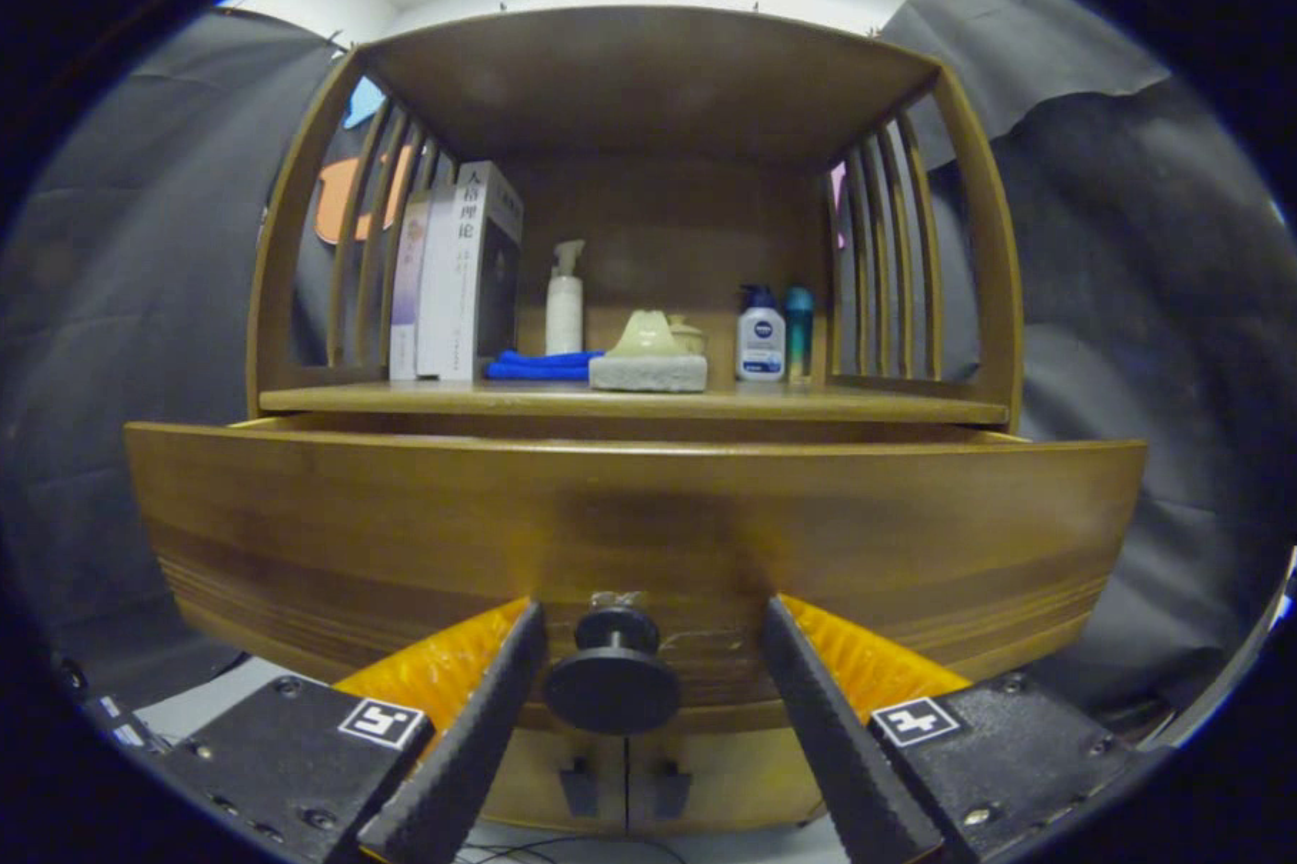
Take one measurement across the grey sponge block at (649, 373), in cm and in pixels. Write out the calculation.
Physical span ≈ 7.1 cm
Opposite edges: (589, 373), (706, 373)
Apparent span = 706 − 589 = 117 px
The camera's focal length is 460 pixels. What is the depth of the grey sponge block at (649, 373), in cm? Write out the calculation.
Distance = focal length × physical span ÷ apparent span = 460 × 7.1 ÷ 117 = 27.9 cm
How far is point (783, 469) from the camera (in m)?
0.137
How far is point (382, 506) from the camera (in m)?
0.134
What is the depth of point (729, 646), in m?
0.146
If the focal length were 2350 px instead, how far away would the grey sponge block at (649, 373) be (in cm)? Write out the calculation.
Distance = focal length × physical span ÷ apparent span = 2350 × 7.1 ÷ 117 = 142.6 cm
